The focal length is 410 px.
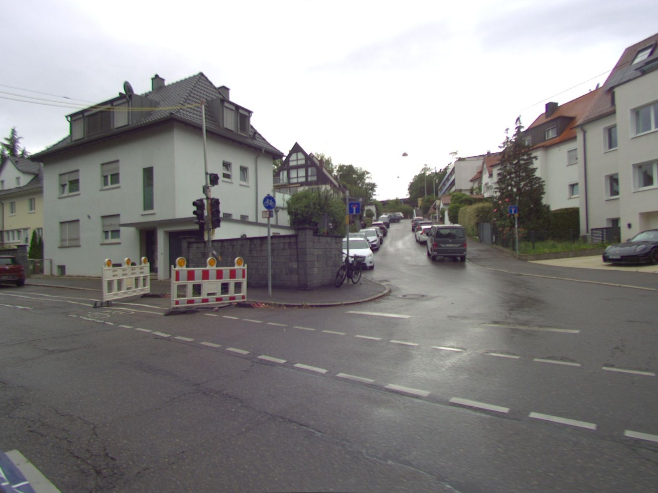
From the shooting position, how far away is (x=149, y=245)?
20.9 metres

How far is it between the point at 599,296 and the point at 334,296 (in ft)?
21.5

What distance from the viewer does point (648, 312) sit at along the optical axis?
26.8 ft

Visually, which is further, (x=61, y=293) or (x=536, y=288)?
(x=61, y=293)

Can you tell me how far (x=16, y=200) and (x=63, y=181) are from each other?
19.8m

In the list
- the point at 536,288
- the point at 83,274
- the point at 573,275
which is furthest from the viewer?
the point at 83,274

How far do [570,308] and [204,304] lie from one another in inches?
326

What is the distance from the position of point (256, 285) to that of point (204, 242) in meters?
3.04

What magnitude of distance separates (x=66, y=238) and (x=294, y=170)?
44427 mm

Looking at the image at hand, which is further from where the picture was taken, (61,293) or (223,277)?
(61,293)

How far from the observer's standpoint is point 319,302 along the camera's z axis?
34.6 ft

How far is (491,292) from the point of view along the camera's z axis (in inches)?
456

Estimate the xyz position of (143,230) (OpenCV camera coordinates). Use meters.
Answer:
(-9.55, -0.80, 20.73)

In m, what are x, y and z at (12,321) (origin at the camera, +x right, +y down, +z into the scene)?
(-7.02, 1.62, 8.82)

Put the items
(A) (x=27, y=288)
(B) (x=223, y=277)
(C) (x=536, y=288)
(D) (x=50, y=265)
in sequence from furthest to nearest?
(D) (x=50, y=265) → (A) (x=27, y=288) → (C) (x=536, y=288) → (B) (x=223, y=277)

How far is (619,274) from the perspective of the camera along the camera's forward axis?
14.3 meters

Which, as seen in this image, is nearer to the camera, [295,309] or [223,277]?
[295,309]

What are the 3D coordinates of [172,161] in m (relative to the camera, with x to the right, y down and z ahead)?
(-7.70, -4.05, 19.78)

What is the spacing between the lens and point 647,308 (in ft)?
27.7

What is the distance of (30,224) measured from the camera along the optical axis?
37705 mm

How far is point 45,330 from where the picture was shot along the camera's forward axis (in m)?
7.79

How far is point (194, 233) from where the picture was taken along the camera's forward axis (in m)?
18.3

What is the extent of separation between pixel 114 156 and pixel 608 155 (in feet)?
97.7
